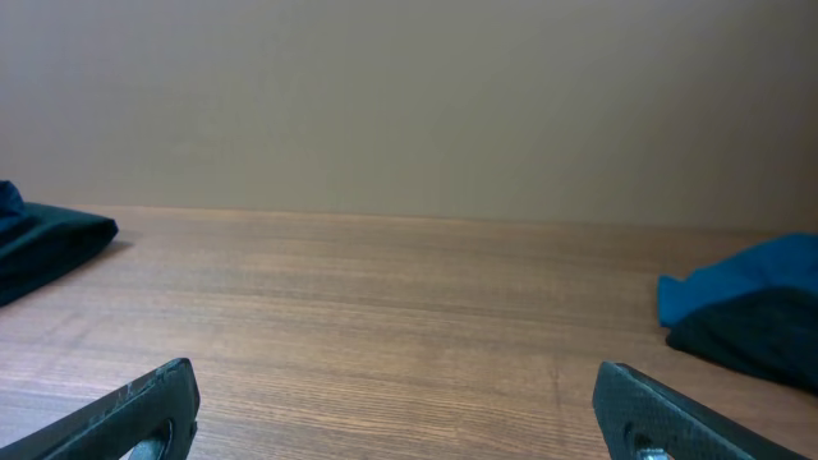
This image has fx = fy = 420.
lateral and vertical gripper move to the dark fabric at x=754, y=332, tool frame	Right 290 millimetres and down 150 millimetres.
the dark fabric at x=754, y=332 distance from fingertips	386 millimetres.
